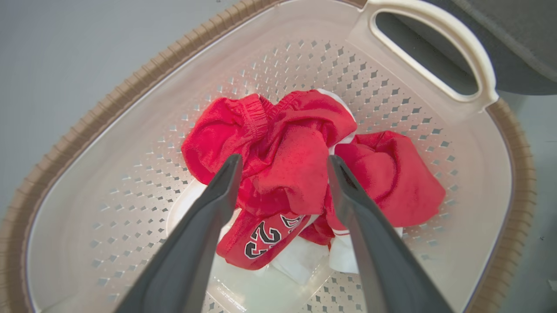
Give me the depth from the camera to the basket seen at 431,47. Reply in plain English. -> Somewhere near 311 millimetres.
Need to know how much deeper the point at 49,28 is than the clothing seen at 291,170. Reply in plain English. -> by 139 millimetres
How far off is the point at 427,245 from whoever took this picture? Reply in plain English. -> Maybe 177 millimetres.
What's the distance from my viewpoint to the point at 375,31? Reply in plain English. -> I'd estimate 167 millimetres.
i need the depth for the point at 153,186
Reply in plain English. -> The depth is 181 millimetres.
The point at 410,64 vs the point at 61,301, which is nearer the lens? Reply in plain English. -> The point at 61,301, it seems.
